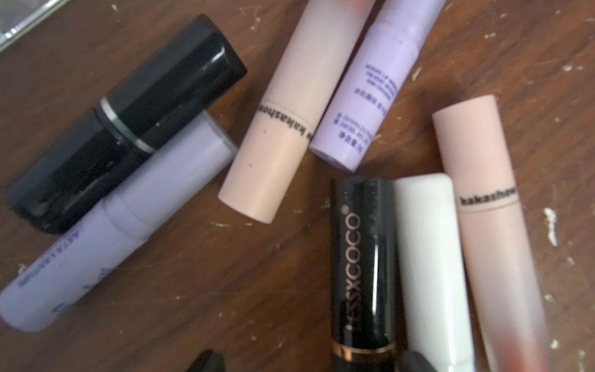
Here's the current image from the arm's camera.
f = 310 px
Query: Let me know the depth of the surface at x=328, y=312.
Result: 11 cm
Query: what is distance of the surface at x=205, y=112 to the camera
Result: 10 cm
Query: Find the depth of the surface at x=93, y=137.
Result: 9 cm
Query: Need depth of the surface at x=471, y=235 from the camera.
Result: 10 cm
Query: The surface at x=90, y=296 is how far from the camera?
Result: 11 cm
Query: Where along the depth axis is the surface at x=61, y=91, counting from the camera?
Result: 11 cm
